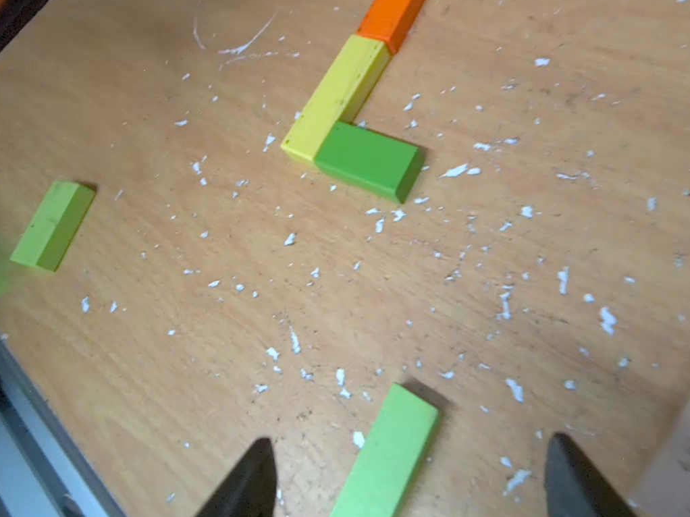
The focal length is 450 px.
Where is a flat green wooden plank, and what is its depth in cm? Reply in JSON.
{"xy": [375, 491], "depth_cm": 19.2}
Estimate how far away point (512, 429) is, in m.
0.196
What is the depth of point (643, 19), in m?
0.260
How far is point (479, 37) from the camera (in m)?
0.293
